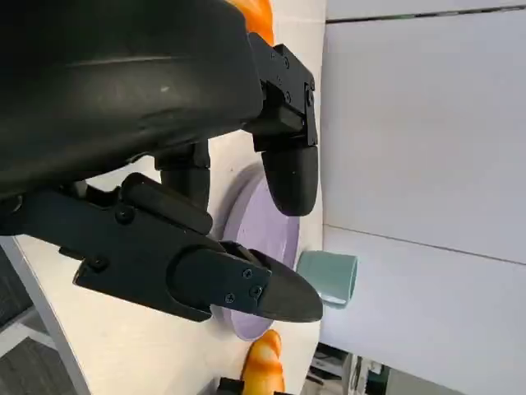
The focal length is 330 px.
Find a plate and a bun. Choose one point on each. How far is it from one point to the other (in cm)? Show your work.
Plate: pixel (274, 238), depth ≈ 44.5 cm
Bun: pixel (265, 365), depth ≈ 40.8 cm
Offset in the image plane ≈ 15.9 cm
Depth offset = 44.5 - 40.8 = 3.7 cm
Total distance = √(offset in the image plane² + depth offset²) = √(15.9² + 3.7²) = 16.3 cm
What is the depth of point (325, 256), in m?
0.591
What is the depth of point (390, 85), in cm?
54.7
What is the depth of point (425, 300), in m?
0.691
